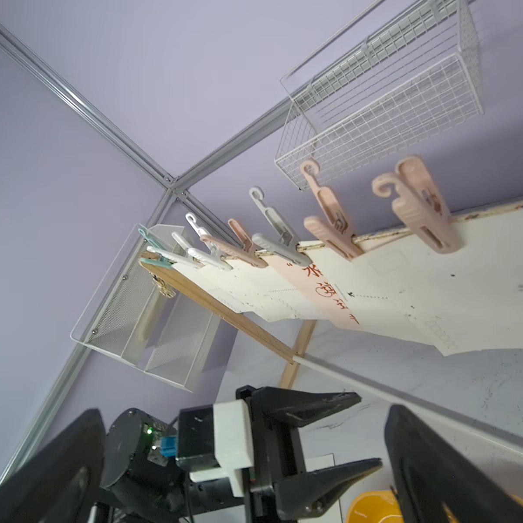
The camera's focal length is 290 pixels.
<question>Find the true width of the peach clothespin at (421,209). Give it in mm.</question>
<answer>about 24 mm</answer>
<question>Tell me the distance between the camera and the grey clothespin at (282,247). Give it in mm.</question>
<answer>about 244 mm</answer>
<question>How far does the pink clothespin at (334,233) lie from the point of view of this shot? Give it in mm.</question>
<answer>about 200 mm</answer>
<question>Quick one: depth of the peach clothespin at (421,209)? Give it in mm.</question>
<answer>about 149 mm</answer>
